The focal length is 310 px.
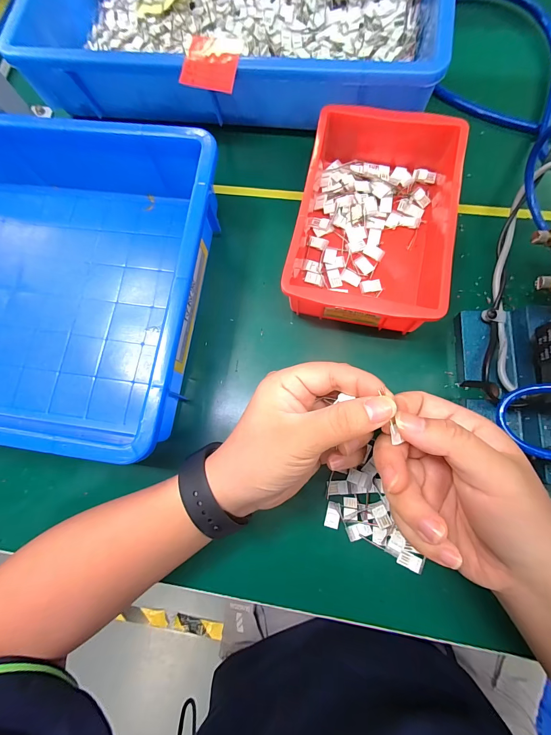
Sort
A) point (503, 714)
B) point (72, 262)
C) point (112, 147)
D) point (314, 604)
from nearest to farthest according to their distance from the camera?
point (314, 604), point (112, 147), point (72, 262), point (503, 714)

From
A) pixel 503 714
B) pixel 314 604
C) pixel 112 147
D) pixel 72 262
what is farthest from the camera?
pixel 503 714

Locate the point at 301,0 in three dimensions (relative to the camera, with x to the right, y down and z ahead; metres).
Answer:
(0.030, -0.411, 0.351)

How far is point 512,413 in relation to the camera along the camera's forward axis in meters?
0.272

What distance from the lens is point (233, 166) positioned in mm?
402

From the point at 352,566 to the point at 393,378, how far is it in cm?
16.7

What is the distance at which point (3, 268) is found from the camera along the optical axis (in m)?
0.340

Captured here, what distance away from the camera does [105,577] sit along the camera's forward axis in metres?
0.208

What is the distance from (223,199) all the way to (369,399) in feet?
0.923

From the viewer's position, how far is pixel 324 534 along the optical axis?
268mm

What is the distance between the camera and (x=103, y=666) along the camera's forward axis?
0.881 metres

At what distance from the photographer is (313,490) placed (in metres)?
0.275

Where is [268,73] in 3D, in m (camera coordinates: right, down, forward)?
(-0.006, -0.266, 0.284)

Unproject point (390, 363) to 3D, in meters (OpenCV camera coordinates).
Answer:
(0.111, -0.004, 0.302)

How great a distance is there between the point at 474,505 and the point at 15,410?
38.5cm

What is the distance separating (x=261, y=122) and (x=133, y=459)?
0.365m

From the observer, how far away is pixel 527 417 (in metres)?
0.262

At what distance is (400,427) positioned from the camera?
18.5cm

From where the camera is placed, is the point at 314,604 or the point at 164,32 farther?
the point at 164,32

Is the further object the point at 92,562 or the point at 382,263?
the point at 382,263

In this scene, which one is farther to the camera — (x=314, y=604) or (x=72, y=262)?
(x=72, y=262)

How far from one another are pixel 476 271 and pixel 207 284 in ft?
0.890
